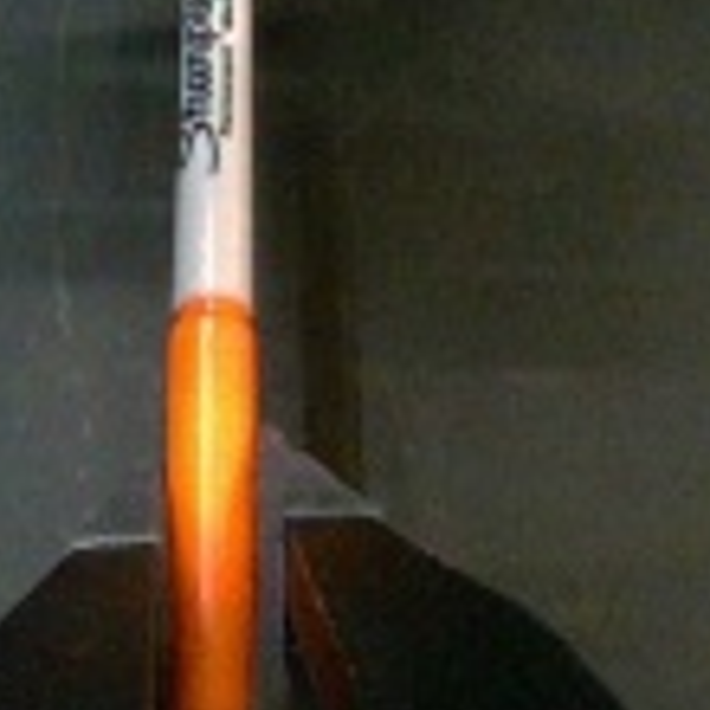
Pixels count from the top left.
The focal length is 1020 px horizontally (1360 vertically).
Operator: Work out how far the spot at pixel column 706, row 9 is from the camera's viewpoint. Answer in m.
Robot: 0.276 metres
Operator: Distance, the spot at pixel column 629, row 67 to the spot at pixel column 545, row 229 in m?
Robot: 0.042 metres
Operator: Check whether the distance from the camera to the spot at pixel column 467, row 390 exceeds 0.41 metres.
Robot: nope
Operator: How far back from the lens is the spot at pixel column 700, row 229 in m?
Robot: 0.261 metres
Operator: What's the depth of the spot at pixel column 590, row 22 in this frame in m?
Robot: 0.271 metres
